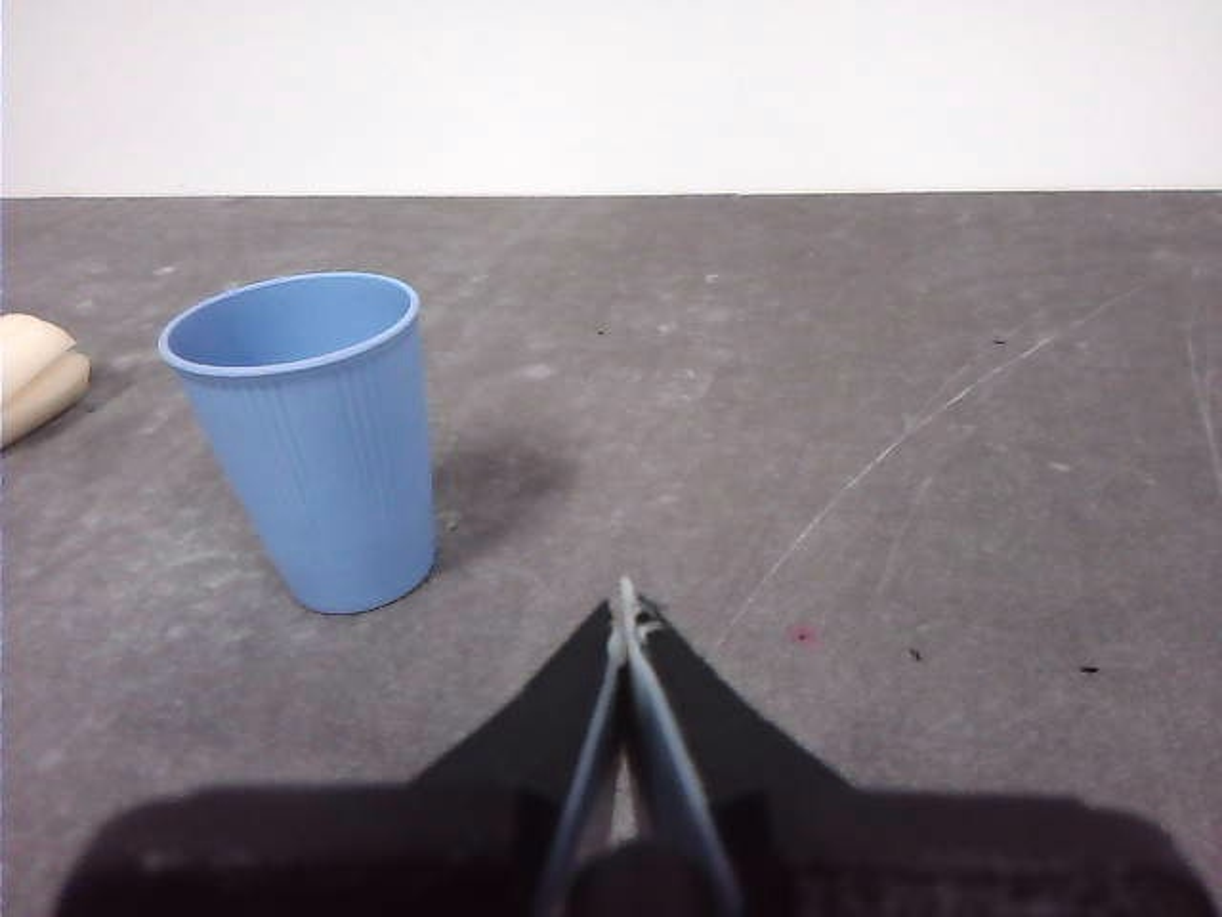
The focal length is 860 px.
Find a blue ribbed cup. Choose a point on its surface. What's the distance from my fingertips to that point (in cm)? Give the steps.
Where the fingertips would meet: at (625, 622), depth ≈ 13.4 cm
Blue ribbed cup: at (298, 371), depth ≈ 25.8 cm
Ahead = object depth - fingertip depth = 25.8 - 13.4 = 12.4 cm
Right of the fingertips ≈ -9.8 cm
Down from the fingertips ≈ -5.1 cm
Total distance = sqrt(ahead^2 + right^2 + down^2) = sqrt(12.4^2 + (-9.8)^2 + (-5.1)^2) = 16.6 cm
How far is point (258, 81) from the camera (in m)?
0.764
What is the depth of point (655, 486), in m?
0.380
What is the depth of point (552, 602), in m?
0.320
